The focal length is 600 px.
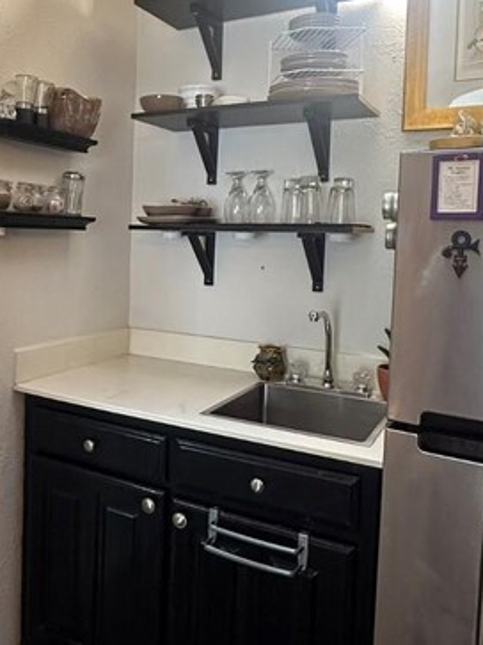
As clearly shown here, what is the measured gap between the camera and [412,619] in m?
1.33

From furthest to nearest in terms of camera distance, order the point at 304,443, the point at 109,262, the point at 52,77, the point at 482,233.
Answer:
1. the point at 109,262
2. the point at 52,77
3. the point at 304,443
4. the point at 482,233

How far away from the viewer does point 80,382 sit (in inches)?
73.8

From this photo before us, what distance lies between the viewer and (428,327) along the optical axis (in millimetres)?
1245

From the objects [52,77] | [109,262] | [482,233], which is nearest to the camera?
[482,233]

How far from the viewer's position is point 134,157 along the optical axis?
2290mm

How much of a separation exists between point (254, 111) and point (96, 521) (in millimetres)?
1332

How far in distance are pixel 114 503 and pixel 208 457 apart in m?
0.34

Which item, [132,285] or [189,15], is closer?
[189,15]

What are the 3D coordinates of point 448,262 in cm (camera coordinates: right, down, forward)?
(38, -12, 121)

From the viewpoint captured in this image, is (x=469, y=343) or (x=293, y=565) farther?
(x=293, y=565)

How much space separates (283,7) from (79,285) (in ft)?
3.80

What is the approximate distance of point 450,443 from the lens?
49.5 inches

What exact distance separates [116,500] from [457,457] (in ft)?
2.97

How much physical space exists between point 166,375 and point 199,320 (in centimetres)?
29

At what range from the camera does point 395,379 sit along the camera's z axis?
1.29m

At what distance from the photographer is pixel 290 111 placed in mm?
1863

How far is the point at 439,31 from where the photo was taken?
1825 mm

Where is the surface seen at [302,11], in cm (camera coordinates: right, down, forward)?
(19, -106, 199)

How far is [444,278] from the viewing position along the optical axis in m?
1.21

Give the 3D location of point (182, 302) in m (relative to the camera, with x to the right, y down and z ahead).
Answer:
(-0.24, -0.09, 2.28)

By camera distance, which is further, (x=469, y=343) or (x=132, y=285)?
(x=132, y=285)

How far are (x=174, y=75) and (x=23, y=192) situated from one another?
841 millimetres
